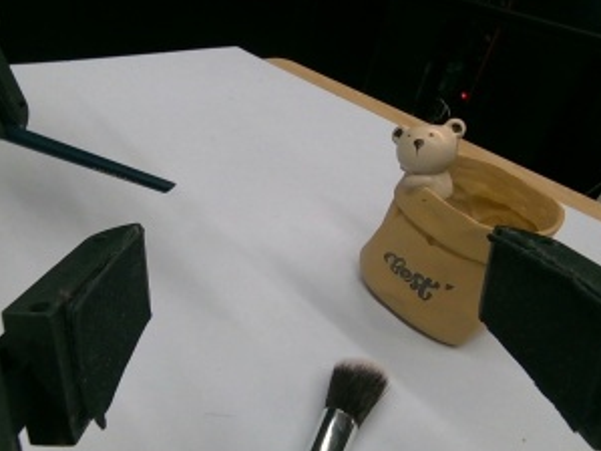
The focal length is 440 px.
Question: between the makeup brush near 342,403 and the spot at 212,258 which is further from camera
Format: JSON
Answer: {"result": "spot at 212,258"}

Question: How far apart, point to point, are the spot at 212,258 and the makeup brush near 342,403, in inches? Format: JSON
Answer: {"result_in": 4.7}

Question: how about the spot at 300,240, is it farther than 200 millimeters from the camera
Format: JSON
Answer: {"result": true}

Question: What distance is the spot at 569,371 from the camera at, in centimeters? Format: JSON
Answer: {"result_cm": 7.4}

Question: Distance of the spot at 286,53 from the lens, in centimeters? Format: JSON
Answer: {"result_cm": 146.1}

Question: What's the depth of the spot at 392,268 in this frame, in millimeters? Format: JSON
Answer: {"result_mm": 235}

